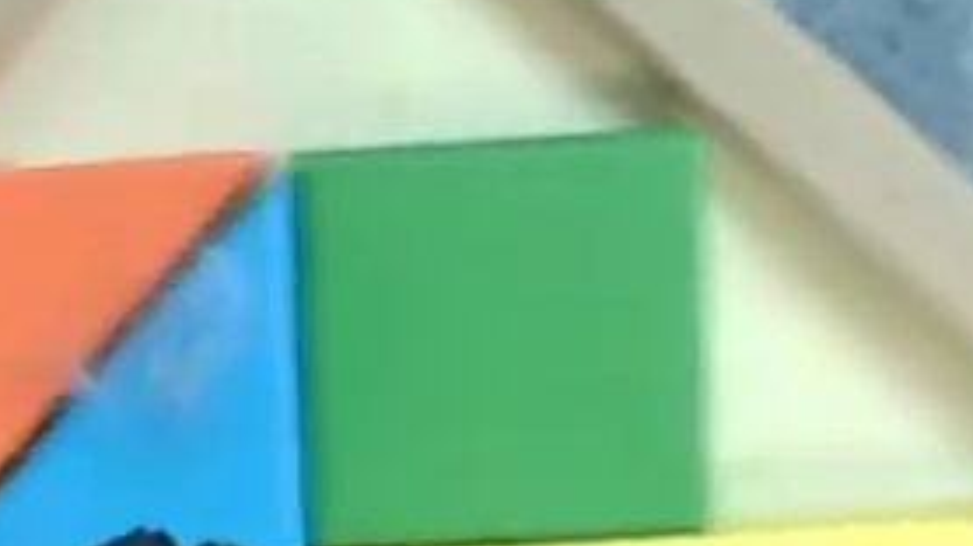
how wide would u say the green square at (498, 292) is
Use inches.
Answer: Maybe 1.3 in.
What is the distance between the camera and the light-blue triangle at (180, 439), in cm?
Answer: About 13.9 cm.
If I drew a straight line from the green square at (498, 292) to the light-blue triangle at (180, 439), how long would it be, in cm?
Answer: Looks like 3.1 cm.
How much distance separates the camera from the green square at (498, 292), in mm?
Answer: Looks like 137 mm.
